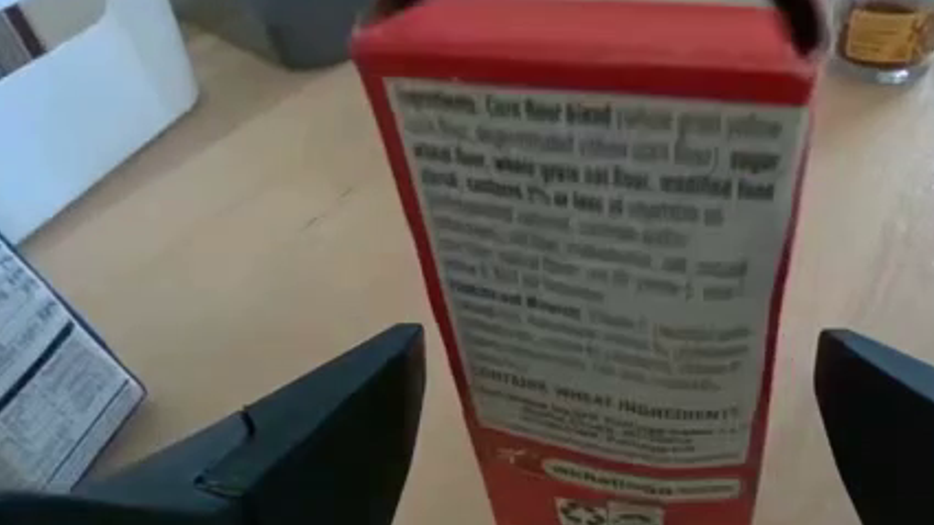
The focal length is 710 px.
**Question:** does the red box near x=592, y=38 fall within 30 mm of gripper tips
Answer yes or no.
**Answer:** No.

